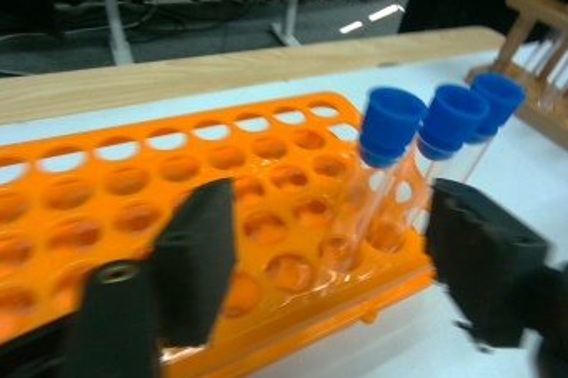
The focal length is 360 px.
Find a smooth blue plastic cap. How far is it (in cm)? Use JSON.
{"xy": [500, 90], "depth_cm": 11.3}
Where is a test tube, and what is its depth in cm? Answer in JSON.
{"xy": [397, 110], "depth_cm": 10.0}
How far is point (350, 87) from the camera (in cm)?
33.0
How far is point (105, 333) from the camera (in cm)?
5.2
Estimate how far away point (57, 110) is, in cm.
28.3
